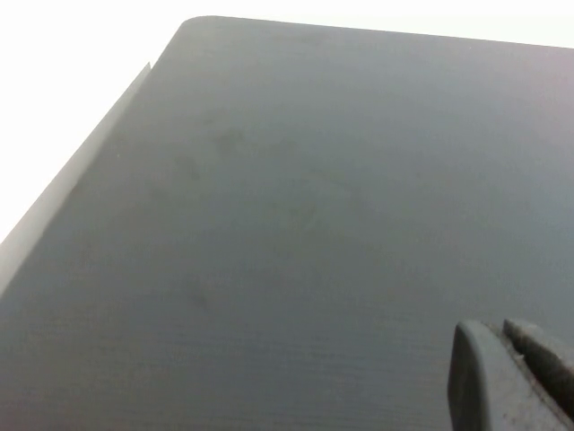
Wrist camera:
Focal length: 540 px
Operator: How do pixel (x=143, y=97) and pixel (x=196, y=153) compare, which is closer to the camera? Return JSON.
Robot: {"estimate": "pixel (x=196, y=153)"}
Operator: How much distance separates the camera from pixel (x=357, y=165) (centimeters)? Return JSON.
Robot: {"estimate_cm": 35.9}
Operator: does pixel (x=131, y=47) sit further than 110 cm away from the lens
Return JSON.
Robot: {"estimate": false}
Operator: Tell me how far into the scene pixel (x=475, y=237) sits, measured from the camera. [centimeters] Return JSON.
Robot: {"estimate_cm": 30.6}
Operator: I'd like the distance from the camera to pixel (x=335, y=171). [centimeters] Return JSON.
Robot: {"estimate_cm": 35.0}
